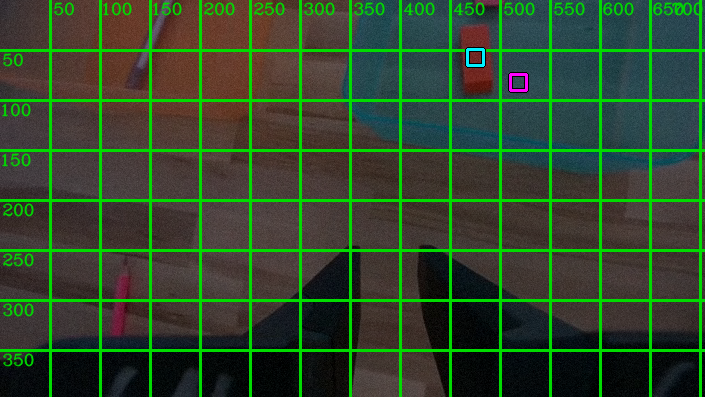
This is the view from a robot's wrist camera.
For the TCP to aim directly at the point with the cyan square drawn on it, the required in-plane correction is 2.8 inches to the right and 2.4 inches up.
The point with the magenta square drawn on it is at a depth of 10.2 inches.
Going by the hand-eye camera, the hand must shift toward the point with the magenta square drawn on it up.
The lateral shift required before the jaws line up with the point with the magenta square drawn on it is 4.1 inches to the right.
